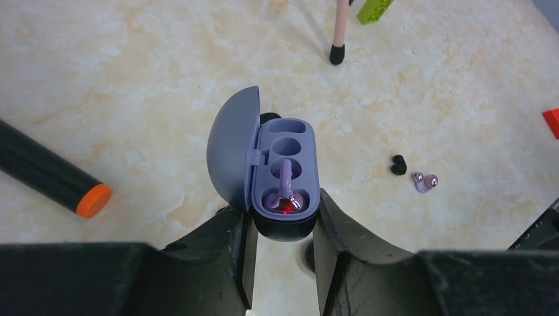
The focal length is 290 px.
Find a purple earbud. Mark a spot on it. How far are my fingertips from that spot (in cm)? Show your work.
Where the fingertips would meet: pixel (284, 195), depth ≈ 14.9 cm
Purple earbud: pixel (426, 182), depth ≈ 37.3 cm
Forward = object depth − fingertip depth = 37.3 − 14.9 = 22.4 cm
Right of the fingertips ≈ 18.7 cm
Down from the fingertips ≈ 1.3 cm
Distance = √(forward² + right² + down²) = √(22.4² + 18.7² + 1.3²) = 29.2 cm
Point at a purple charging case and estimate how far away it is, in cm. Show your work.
Location: (249, 147)
Edge pixels: (217, 115), (318, 209)
Size in pixels = √((318 − 217)² + (209 − 115)²) = 138 px
Actual size ≈ 5.4 cm
Distance = focal length × actual size ÷ size in pixels = 290 × 5.4 ÷ 138 = 11.3 cm
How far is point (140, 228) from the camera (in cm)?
27.2
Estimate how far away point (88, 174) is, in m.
0.26
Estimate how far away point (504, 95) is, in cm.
47.2
